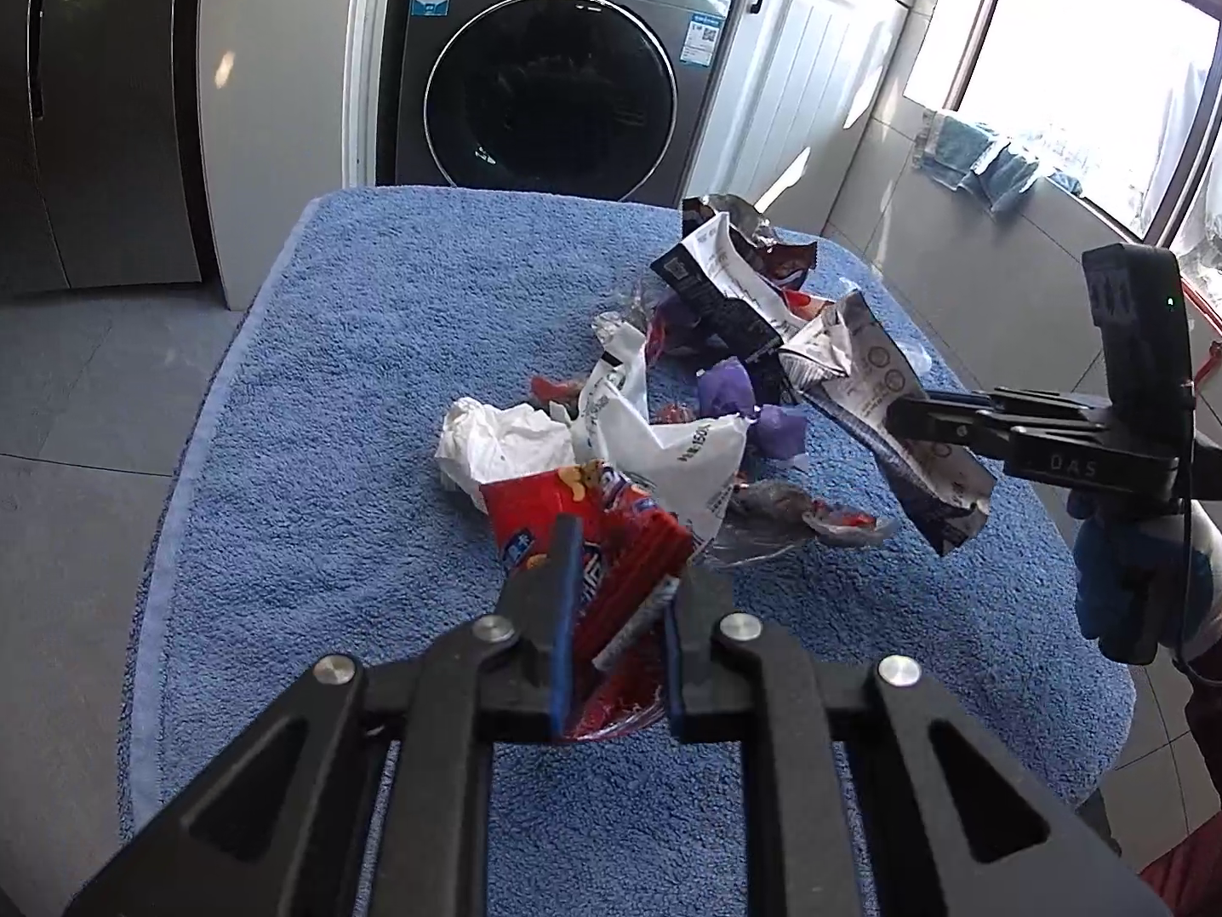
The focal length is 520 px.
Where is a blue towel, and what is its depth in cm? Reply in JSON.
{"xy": [326, 414], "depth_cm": 25.0}
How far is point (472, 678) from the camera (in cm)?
6.4
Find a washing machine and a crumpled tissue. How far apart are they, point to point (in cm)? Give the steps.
Washing machine: pixel (547, 72), depth: about 82.7 cm
Crumpled tissue: pixel (497, 438), depth: about 22.8 cm
Gap in the image plane: about 60.9 cm
Depth gap = 82.7 - 22.8 = 59.9 cm
Distance = sqrt(gap in the image plane^2 + depth gap^2) = sqrt(60.9^2 + 59.9^2) = 85.4 cm
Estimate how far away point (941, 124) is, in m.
0.813
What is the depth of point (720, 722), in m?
0.062
